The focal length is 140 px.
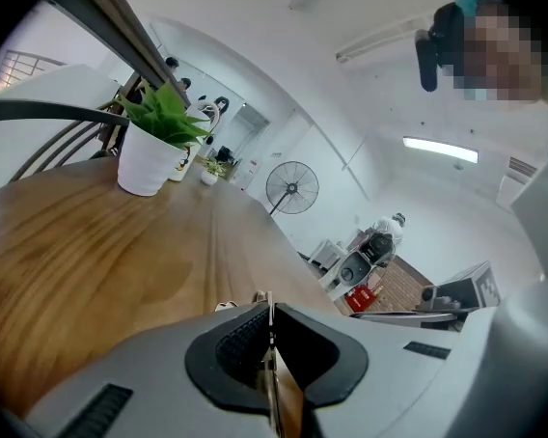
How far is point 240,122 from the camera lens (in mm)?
5548

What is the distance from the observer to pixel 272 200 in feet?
7.284

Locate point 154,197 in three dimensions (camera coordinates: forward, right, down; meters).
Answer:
(0.215, -0.212, -0.042)

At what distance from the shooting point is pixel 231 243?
0.268 m

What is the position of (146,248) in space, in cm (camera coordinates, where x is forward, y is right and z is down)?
(12.7, -14.2, 3.1)

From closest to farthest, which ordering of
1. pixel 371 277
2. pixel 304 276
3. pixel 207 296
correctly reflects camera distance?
pixel 207 296 < pixel 304 276 < pixel 371 277

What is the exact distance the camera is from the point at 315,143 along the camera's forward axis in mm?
2256

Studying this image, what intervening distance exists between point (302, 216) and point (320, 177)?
0.808 meters

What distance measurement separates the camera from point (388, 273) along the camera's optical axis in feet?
7.760

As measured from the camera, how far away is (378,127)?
2.392m

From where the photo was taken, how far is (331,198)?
2.779 metres

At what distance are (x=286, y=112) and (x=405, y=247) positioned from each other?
416.7 centimetres

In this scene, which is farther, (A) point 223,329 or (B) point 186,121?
(B) point 186,121

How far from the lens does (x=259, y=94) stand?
2.999 metres

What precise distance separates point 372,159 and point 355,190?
0.799 meters

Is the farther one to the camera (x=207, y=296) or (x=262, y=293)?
(x=262, y=293)

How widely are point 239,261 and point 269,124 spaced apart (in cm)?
400.2

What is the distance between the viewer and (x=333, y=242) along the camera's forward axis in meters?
3.030

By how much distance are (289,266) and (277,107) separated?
4153 millimetres

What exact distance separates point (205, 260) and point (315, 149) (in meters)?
2.572

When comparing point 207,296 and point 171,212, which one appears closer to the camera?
point 207,296

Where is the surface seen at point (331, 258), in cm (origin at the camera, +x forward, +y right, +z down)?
(344.6, 145.7, 97.9)

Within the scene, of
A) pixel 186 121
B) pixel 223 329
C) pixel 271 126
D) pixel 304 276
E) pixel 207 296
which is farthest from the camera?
pixel 271 126
